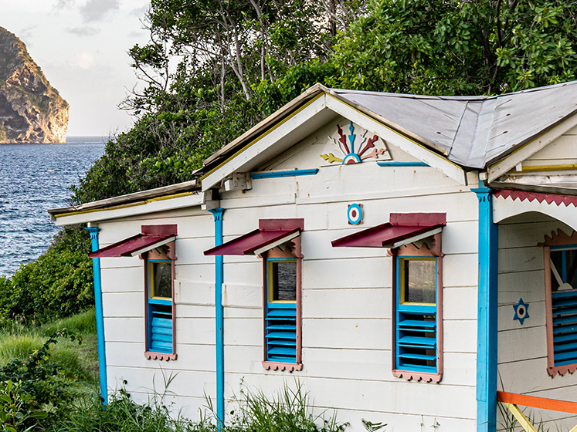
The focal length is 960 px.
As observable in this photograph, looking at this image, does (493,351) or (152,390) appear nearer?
(493,351)

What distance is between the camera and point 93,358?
612 inches

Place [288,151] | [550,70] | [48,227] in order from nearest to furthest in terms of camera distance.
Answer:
[288,151] < [550,70] < [48,227]

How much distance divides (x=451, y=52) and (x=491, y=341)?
8263 millimetres

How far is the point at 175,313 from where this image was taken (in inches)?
394

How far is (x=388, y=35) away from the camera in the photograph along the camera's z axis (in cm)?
1480

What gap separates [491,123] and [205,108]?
55.6 feet

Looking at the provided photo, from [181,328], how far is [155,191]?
1468 millimetres

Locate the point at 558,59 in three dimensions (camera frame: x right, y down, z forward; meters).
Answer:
(3.76, -2.19, 13.57)

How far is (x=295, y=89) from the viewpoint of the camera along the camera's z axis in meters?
17.7

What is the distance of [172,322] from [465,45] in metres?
6.92

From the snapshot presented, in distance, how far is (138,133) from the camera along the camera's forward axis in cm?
2620

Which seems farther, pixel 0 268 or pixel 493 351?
pixel 0 268

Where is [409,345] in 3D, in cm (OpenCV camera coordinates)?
(103, 111, 825)

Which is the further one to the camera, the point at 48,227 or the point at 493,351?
the point at 48,227

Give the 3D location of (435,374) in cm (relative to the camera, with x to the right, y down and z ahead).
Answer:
(122, 133, 808)

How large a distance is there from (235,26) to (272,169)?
19311mm

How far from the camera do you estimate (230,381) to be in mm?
9484

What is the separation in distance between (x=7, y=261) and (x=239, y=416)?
43.0 meters

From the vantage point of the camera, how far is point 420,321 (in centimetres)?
820

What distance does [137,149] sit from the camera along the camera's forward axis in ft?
86.3

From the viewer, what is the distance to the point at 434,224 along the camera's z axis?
7.97 m

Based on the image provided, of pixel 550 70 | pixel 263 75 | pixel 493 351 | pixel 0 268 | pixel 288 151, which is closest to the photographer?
pixel 493 351
